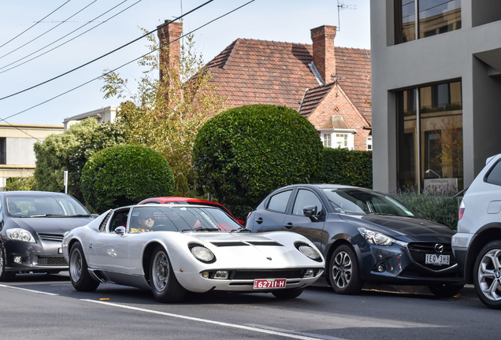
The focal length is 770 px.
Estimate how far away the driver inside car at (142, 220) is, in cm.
1065.6
